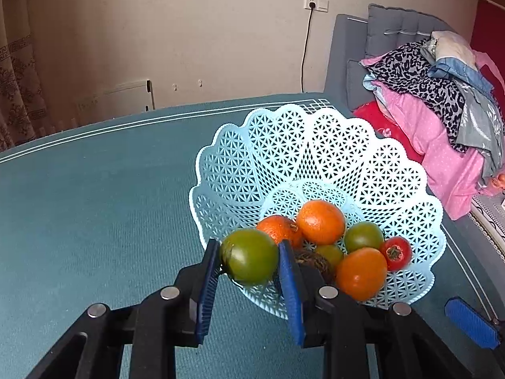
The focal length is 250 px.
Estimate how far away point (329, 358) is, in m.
0.051
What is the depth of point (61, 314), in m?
0.137
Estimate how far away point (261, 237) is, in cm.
11.7
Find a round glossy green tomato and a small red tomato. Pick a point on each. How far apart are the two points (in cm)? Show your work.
Round glossy green tomato: at (248, 252), depth ≈ 11.0 cm
Small red tomato: at (397, 249), depth ≈ 15.6 cm
Gap in the image plane ≈ 11.4 cm
Depth gap = 15.6 − 11.0 = 4.6 cm
Distance = √(gap in the image plane² + depth gap²) = √(11.4² + 4.6²) = 12.3 cm
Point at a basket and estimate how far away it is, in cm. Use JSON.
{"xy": [288, 157], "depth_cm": 25.9}
